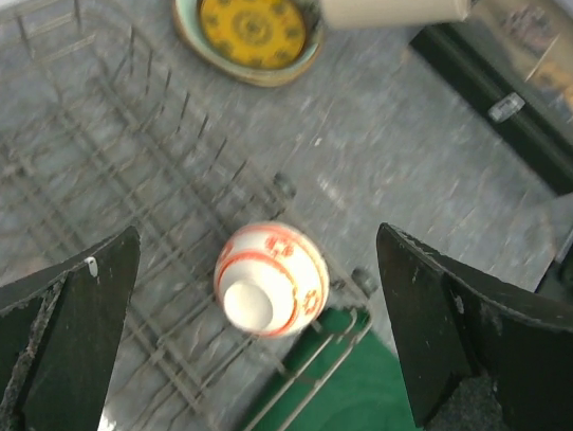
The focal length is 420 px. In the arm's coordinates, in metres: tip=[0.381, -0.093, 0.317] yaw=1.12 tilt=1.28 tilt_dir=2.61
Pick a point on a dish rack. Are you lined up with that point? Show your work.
Dish rack: at (61, 136)
Going straight down, the gripper lands at: (183, 313)
Offset right in the picture ~ -0.141 m
Offset up in the picture ~ 0.176 m
Picture right, in the arm's axes = (cos(yaw), sin(yaw)) = (cos(1.12), sin(1.12)) = (0.436, 0.900)
Picture up, in the arm's axes = (-sin(yaw), cos(yaw)) = (-0.900, 0.436)
Move = offset right * picture right + offset up * picture up = -0.141 * (0.436, 0.900) + 0.176 * (-0.900, 0.436) = (-0.220, -0.050) m
Target = tip + move = (0.381, -0.093) + (-0.220, -0.050) = (0.161, -0.143) m
Length of the move = sqrt((-0.220)**2 + (-0.050)**2) = 0.226 m
Lined up (within 0.02 m)? 0.226 >= 0.02, so no
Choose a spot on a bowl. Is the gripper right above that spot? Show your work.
Bowl: at (271, 277)
Going straight down, the gripper lands at: (183, 313)
Offset right in the picture ~ 0.065 m
Offset up in the picture ~ 0.022 m
Picture right, in the arm's axes = (cos(yaw), sin(yaw)) = (cos(1.12), sin(1.12)) = (0.436, 0.900)
Picture up, in the arm's axes = (-sin(yaw), cos(yaw)) = (-0.900, 0.436)
Move = offset right * picture right + offset up * picture up = 0.065 * (0.436, 0.900) + 0.022 * (-0.900, 0.436) = (0.009, 0.068) m
Target = tip + move = (0.381, -0.093) + (0.009, 0.068) = (0.390, -0.025) m
Length of the move = sqrt(0.009**2 + 0.068**2) = 0.069 m
Lined up (within 0.02 m)? 0.069 >= 0.02, so no
